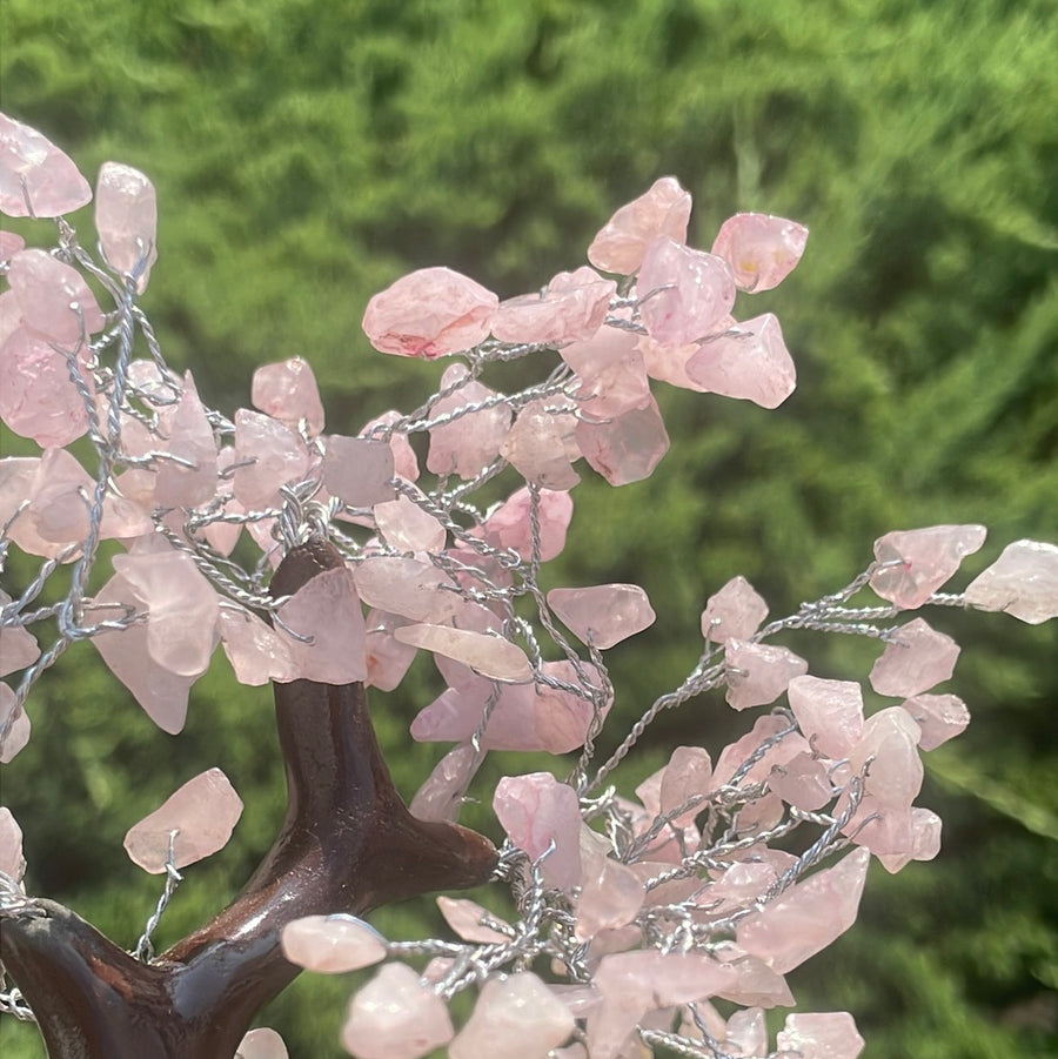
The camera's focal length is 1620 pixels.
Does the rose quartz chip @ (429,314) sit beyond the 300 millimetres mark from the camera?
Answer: no
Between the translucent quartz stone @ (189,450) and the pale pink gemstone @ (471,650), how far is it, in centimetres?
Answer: 3.0
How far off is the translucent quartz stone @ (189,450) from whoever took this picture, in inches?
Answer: 5.3
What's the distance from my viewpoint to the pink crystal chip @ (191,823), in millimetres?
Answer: 151
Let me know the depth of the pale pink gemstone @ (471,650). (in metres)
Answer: 0.143
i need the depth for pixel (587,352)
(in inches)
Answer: 5.6
